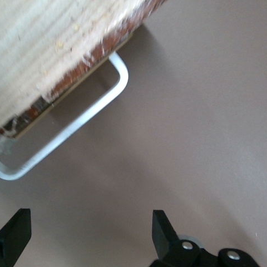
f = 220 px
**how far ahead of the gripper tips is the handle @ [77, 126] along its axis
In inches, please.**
1.8 in.

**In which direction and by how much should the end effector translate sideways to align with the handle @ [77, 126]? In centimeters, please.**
Left: 1.7 cm.

